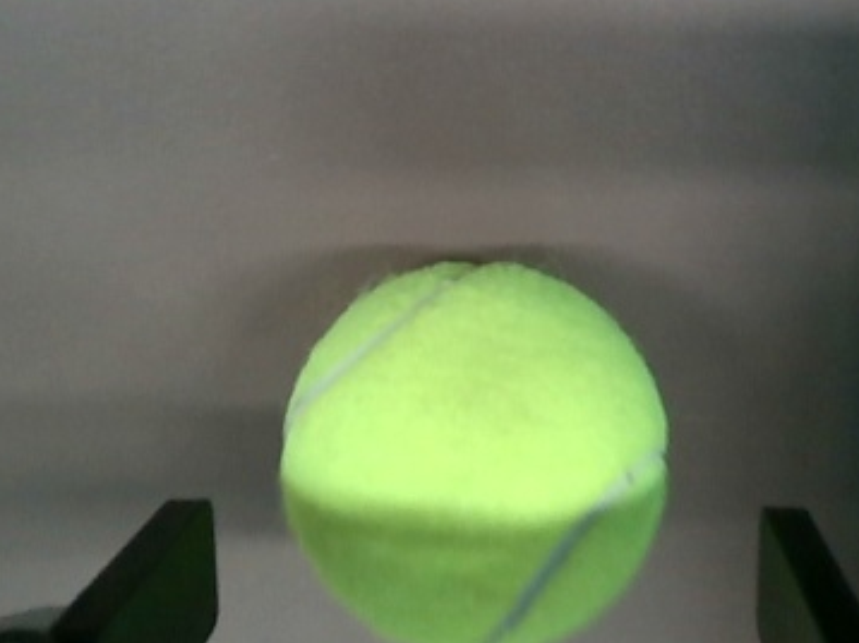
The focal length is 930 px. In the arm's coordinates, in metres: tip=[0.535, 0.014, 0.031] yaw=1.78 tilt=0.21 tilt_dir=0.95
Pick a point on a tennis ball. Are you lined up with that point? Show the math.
Tennis ball: at (478, 457)
Going straight down, the gripper lands at: (494, 526)
Offset right in the picture ~ -0.003 m
Offset up in the picture ~ 0.020 m
Picture right, in the arm's axes = (cos(yaw), sin(yaw)) = (cos(1.78), sin(1.78)) = (-0.208, 0.978)
Picture up, in the arm's axes = (-sin(yaw), cos(yaw)) = (-0.978, -0.208)
Move = offset right * picture right + offset up * picture up = -0.003 * (-0.208, 0.978) + 0.020 * (-0.978, -0.208) = (-0.019, -0.007) m
Goal = tip + move = (0.535, 0.014) + (-0.019, -0.007) = (0.516, 0.007) m
Length of the move = sqrt((-0.019)**2 + (-0.007)**2) = 0.02025 m
Lined up (within 0.02 m)? 0.02025 >= 0.02, so no
